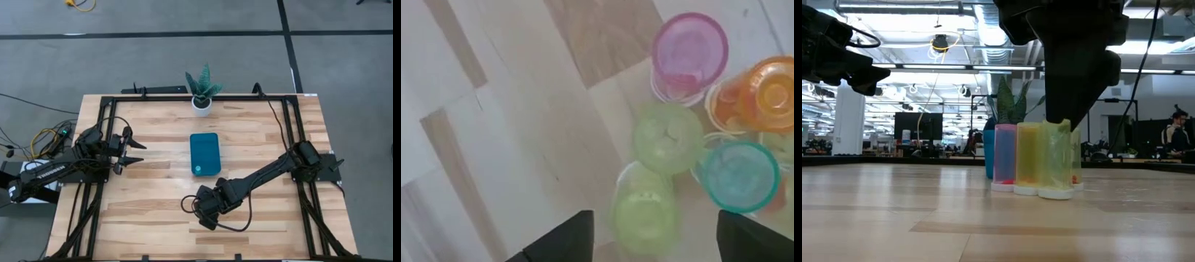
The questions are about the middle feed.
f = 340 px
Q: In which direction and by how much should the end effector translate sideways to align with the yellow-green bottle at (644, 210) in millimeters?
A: 4 mm to the left
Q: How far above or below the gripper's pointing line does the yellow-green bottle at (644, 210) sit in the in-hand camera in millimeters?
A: 4 mm up
